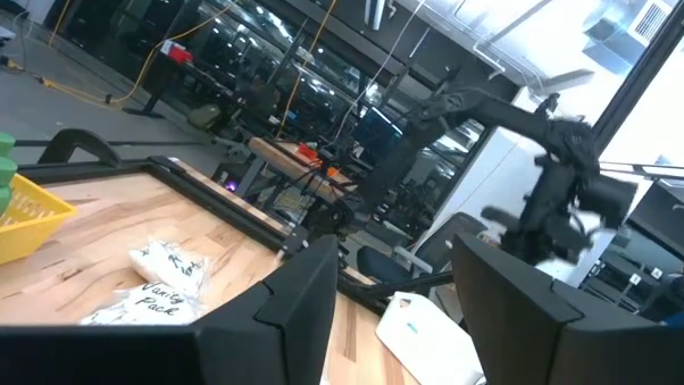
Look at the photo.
claw tip to the crinkled white packet at 167,266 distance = 40.3 centimetres.
required lateral move for the yellow basket at 34,210 = Left.
the yellow basket at 34,210 along-axis offset from the fingertips = 23.5 centimetres.
